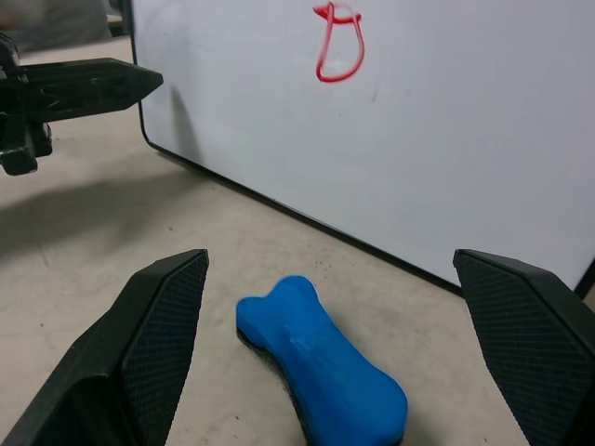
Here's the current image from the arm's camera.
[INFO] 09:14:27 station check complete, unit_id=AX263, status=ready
Query: So how far is the eraser at (321, 363) from the spot at pixel (222, 146)? [centimeters] No need to be exact. Don't use digits.
Result: Sixteen centimetres
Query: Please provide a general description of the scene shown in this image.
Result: The image shows a light-coloured surface viewed from between two dark gripper fingers. A blue object lies on the surface, and a white panel with a dark lower edge stands behind it. Another dark mechanical part extends into view from the left.
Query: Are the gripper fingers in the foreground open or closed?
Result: They are open.
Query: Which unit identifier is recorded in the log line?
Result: The recorded unit identifier is AX263.
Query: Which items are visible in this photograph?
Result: A blue object, a white panel with a red loop-shaped mark or item on it, dark gripper fingers and another dark mechanical part are visible.
Query: Which one is closer up, the spot at pixel (453, 179) or the spot at pixel (440, 280)?
Result: The spot at pixel (453, 179)
Query: what depth is the eraser at (321, 363) at
[centimeters] No need to be exact. Don't use digits.
Result: Thirteen centimetres
Query: Can you tell me which is farther away, the spot at pixel (222, 146) or the spot at pixel (258, 282)?
Result: The spot at pixel (222, 146)
